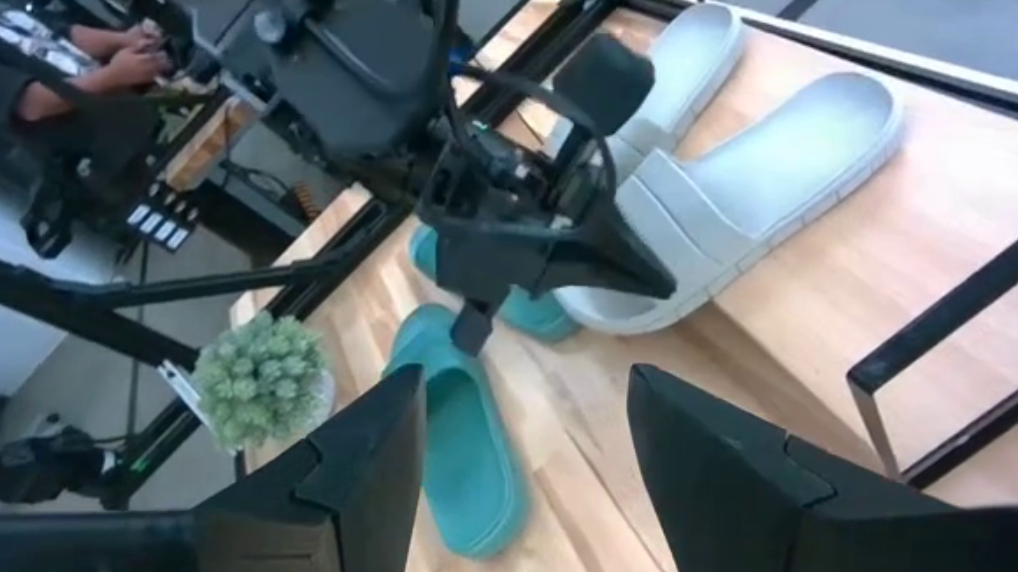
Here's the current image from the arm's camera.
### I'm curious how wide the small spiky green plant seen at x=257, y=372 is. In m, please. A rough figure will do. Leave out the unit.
0.13

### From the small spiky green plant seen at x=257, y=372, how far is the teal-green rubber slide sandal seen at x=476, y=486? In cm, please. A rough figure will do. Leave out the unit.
26

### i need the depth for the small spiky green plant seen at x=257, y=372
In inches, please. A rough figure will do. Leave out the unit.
22

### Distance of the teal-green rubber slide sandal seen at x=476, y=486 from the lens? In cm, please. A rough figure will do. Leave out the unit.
46

